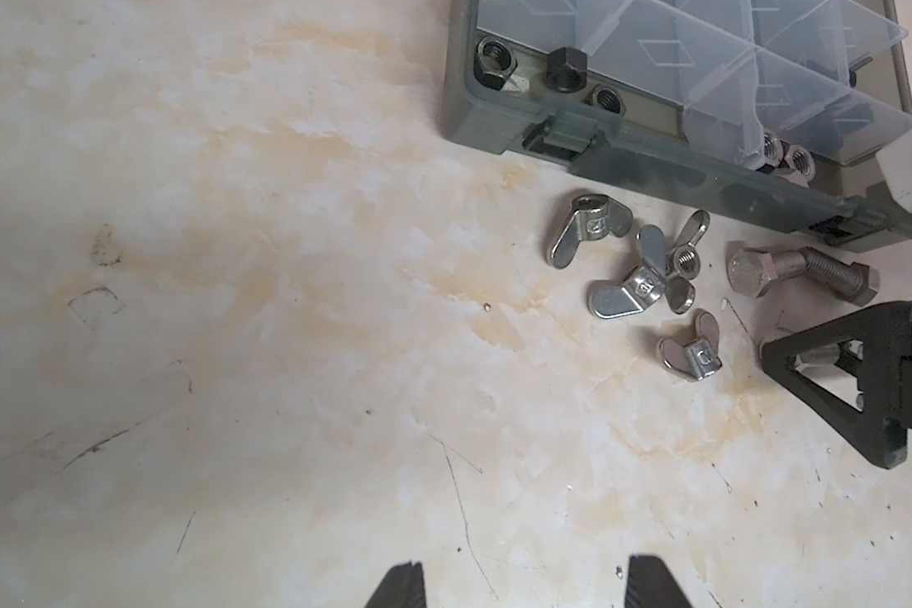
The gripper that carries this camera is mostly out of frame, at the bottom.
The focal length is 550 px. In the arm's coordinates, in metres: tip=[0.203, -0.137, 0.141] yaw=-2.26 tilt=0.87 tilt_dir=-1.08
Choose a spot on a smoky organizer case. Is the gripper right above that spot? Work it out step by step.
Smoky organizer case: pixel (460, 90)
Going straight down, the gripper lands at: (374, 536)
Offset right in the picture ≈ 0.014 m
Offset up in the picture ≈ 0.155 m
Picture right, in the arm's axes = (cos(yaw), sin(yaw)) = (cos(-2.26), sin(-2.26)) = (-0.636, -0.772)
Picture up, in the arm's axes = (-sin(yaw), cos(yaw)) = (0.772, -0.636)
Move = offset right × picture right + offset up × picture up = 0.014 × (-0.636, -0.772) + 0.155 × (0.772, -0.636) = (0.111, -0.109) m
New position = tip + move = (0.203, -0.137) + (0.111, -0.109) = (0.314, -0.246) m
Length of the move = √(0.111² + (-0.109)²) = 0.156 m
Lined up (within 0.02 m)? 0.156 ≥ 0.02, so no
